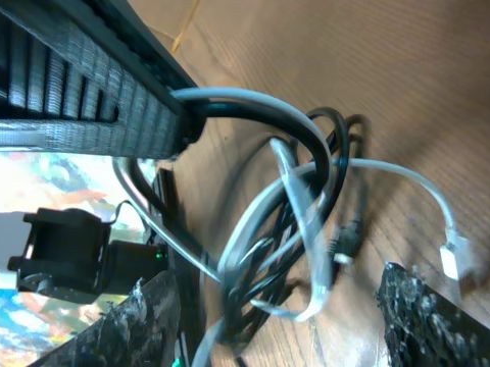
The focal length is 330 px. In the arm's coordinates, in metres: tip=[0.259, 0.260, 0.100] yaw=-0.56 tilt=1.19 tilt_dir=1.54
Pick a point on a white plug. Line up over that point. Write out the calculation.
White plug: at (455, 250)
Going straight down, the gripper lands at: (454, 327)
Offset right in the picture ≈ 0.010 m
Offset up in the picture ≈ 0.035 m
Picture right, in the arm's axes = (cos(yaw), sin(yaw)) = (cos(-0.56), sin(-0.56)) = (0.847, -0.531)
Picture up, in the arm's axes = (-sin(yaw), cos(yaw)) = (0.531, 0.847)
Move = offset right × picture right + offset up × picture up = 0.010 × (0.847, -0.531) + 0.035 × (0.531, 0.847) = (0.027, 0.024) m
New position = tip + move = (0.259, 0.260) + (0.027, 0.024) = (0.286, 0.284) m
Length of the move = √(0.027² + 0.024²) = 0.036 m
Lined up already (within 0.02 m)? 0.036 ≥ 0.02, so no
